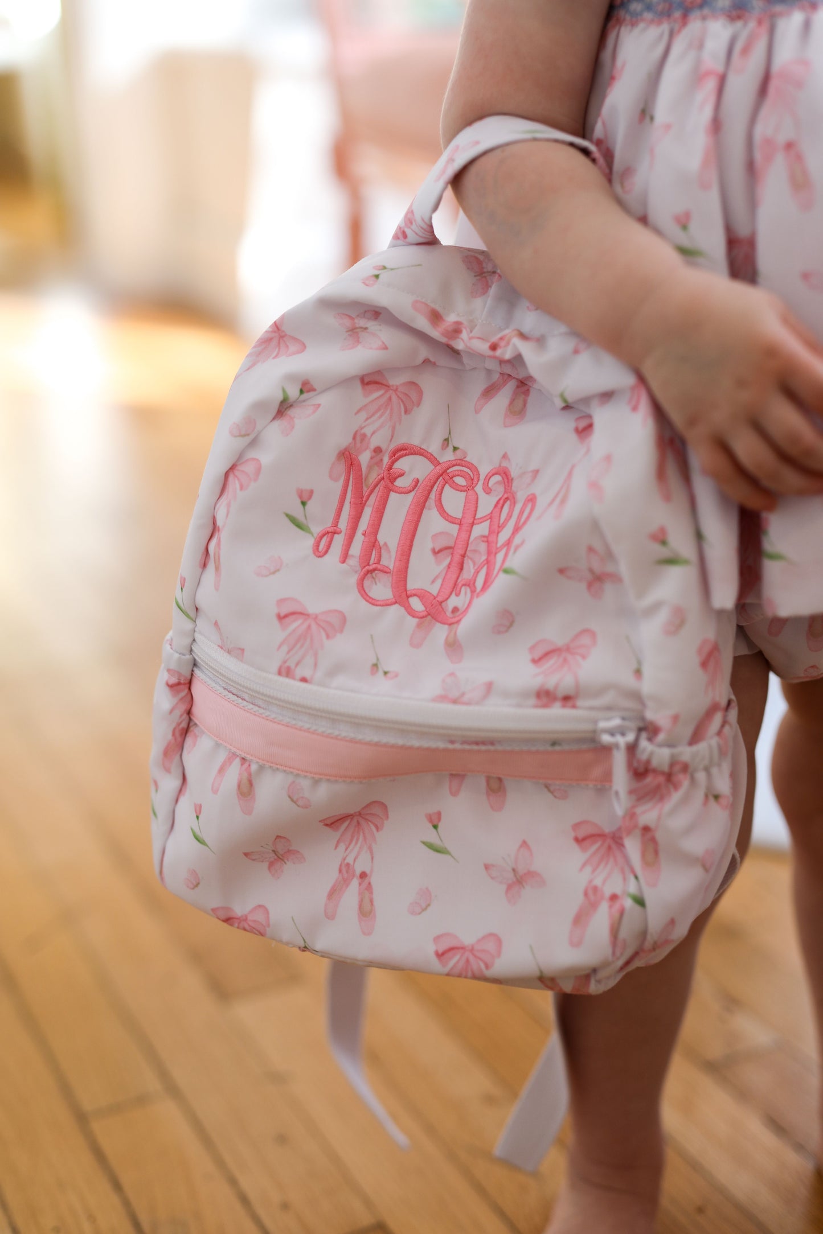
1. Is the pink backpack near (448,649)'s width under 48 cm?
Yes.
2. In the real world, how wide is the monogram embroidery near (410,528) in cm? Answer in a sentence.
The width of the monogram embroidery near (410,528) is 7.7 cm.
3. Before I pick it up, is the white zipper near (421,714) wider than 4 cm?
No.
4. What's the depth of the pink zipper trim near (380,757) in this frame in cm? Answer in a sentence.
The distance between the camera and the pink zipper trim near (380,757) comes out to 71.5 cm.
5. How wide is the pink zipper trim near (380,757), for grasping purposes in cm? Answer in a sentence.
Side to side, the width of the pink zipper trim near (380,757) is about 1.4 cm.
